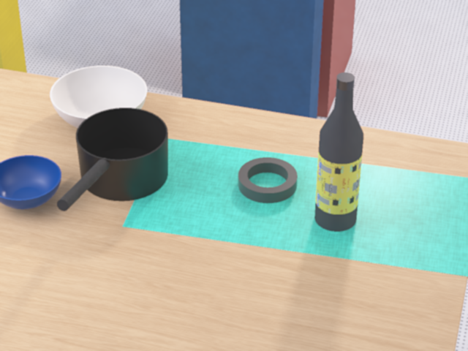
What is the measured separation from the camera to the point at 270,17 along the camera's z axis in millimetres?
3473

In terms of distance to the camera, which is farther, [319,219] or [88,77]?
[88,77]

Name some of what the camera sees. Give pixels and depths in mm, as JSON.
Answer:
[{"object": "bowl", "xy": [28, 181], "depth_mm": 2165}, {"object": "bottle", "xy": [339, 161], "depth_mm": 1969}]

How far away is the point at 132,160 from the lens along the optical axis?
6.809 feet

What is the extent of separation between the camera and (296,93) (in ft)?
11.850

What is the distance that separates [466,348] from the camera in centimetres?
310.2

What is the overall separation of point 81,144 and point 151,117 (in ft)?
0.464

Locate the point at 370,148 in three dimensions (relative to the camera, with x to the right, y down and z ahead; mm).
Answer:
(266, -52, 2263)

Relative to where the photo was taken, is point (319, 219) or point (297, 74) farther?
point (297, 74)

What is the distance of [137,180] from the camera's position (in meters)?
2.107

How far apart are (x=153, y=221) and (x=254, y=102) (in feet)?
5.358

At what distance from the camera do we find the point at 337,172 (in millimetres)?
1983

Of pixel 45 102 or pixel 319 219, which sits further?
pixel 45 102

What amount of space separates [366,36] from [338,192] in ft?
8.112

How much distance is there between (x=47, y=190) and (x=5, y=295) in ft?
0.902

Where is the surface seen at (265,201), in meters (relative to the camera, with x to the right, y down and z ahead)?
(0.058, 0.048, 2.124)

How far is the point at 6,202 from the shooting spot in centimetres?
206.6

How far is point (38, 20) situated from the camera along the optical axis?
4.486 m
